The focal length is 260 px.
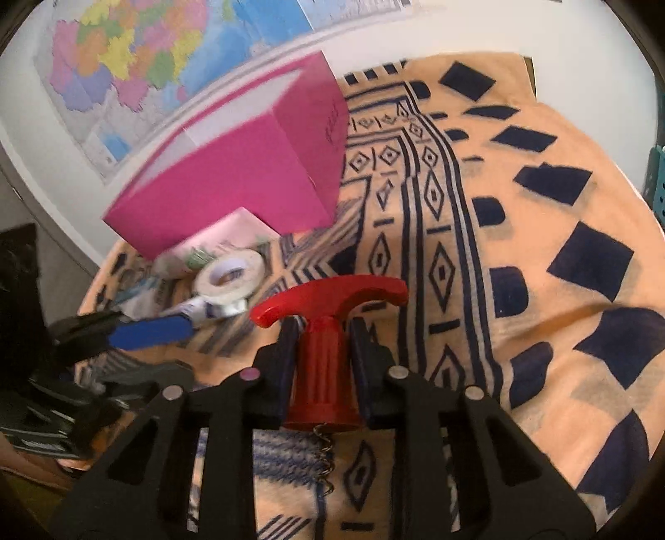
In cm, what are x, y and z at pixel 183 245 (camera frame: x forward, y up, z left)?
(21.6, 1.5, 13.1)

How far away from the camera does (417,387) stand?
0.070m

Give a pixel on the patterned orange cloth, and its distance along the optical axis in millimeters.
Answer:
(540, 258), 111 millimeters

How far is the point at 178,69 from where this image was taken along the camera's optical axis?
313mm

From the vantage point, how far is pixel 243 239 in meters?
0.212

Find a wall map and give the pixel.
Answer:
(137, 54)

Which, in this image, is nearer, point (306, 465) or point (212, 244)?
point (306, 465)

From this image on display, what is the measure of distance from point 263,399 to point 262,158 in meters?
0.143

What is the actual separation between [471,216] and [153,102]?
586mm

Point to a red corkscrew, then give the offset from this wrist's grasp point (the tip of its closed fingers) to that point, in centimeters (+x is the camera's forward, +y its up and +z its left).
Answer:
(324,332), offset (-2.3, 0.6, 0.0)

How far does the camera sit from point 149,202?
203mm

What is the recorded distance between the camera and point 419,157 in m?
0.218

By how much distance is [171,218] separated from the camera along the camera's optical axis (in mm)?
221

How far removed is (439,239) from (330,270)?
76mm

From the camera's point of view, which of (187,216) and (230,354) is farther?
(187,216)

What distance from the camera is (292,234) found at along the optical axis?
0.719ft

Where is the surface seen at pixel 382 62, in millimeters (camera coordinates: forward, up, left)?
(284, 291, -88)

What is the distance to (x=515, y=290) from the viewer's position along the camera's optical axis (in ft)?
0.361

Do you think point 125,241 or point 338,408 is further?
point 125,241

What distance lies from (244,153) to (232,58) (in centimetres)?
31.5
